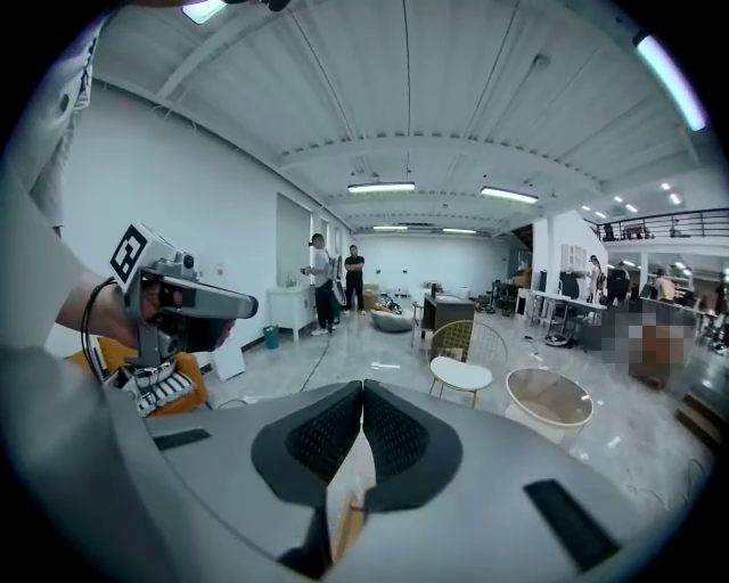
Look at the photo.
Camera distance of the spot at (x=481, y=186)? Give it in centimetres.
281.0
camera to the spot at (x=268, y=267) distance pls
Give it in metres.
2.516
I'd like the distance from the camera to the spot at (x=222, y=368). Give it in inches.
54.5
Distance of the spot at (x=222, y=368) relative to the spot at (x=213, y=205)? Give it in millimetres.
1816
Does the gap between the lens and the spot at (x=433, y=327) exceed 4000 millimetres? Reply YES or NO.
NO
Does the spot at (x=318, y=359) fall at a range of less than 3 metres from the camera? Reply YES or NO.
YES
